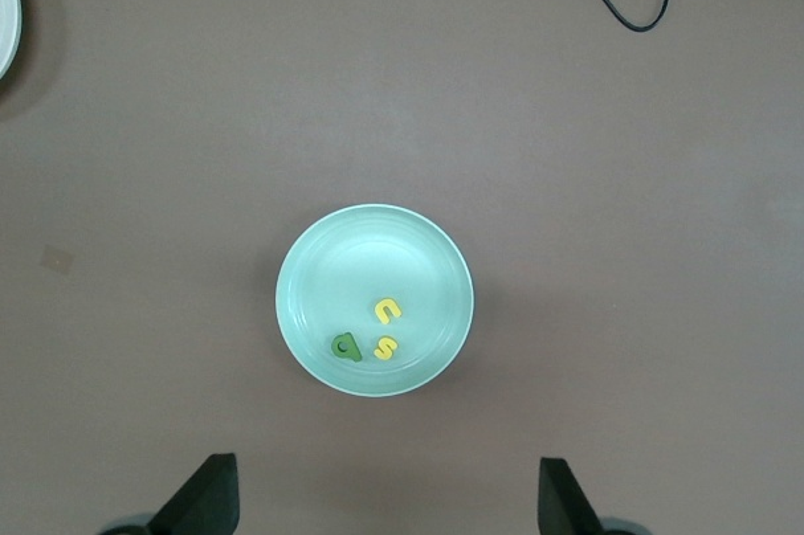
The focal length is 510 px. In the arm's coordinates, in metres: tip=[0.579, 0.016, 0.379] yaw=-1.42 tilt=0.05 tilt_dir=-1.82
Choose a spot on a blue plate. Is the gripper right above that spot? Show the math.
Blue plate: pixel (375, 291)
Spot straight below the gripper: (396, 292)
Error right in the picture ≈ -0.022 m
Error up in the picture ≈ 0.001 m
Picture right, in the arm's axes = (cos(yaw), sin(yaw)) = (cos(-1.42), sin(-1.42)) = (0.150, -0.989)
Picture up, in the arm's axes = (-sin(yaw), cos(yaw)) = (0.989, 0.150)
Move = error right × picture right + error up × picture up = -0.022 × (0.150, -0.989) + 0.001 × (0.989, 0.150) = (-0.002, 0.022) m
Target = tip + move = (0.579, 0.016) + (-0.002, 0.022) = (0.577, 0.038) m
Distance to move = √((-0.002)² + 0.022²) = 0.022 m
Lined up (within 0.02 m)? 0.022 ≥ 0.02, so no
